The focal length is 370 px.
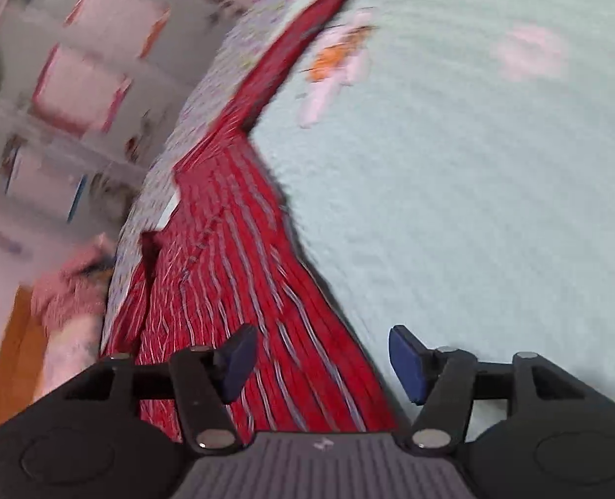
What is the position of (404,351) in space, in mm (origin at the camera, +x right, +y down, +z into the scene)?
(32, 35, 117)

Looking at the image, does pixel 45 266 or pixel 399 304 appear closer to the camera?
pixel 399 304

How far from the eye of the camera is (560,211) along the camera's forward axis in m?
0.143

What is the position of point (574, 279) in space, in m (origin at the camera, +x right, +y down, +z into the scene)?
(0.116, 0.013, 0.128)

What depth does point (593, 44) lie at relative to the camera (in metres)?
0.138

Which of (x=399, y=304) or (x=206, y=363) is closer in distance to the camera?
(x=206, y=363)

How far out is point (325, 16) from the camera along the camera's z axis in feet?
1.519

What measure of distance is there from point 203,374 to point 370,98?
289 millimetres

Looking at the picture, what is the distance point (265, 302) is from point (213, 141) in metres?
0.505

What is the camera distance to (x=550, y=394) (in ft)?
0.224

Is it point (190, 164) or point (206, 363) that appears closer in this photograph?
point (206, 363)

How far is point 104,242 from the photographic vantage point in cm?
159.6

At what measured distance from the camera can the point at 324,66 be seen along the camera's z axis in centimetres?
41.6

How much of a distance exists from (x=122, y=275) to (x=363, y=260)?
47.07 inches

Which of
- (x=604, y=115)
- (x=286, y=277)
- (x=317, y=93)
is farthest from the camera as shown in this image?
(x=317, y=93)

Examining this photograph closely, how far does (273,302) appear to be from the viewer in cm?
29.9

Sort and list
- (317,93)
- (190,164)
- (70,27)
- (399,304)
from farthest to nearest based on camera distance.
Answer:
(70,27), (190,164), (317,93), (399,304)

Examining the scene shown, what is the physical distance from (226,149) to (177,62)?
179.0cm

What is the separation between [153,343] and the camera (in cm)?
57.0

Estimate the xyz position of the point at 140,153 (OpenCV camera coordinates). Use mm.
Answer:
(-1115, -631, 2207)

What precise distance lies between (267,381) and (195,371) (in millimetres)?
191

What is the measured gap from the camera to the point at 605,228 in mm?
121

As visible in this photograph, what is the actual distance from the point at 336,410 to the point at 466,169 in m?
0.162
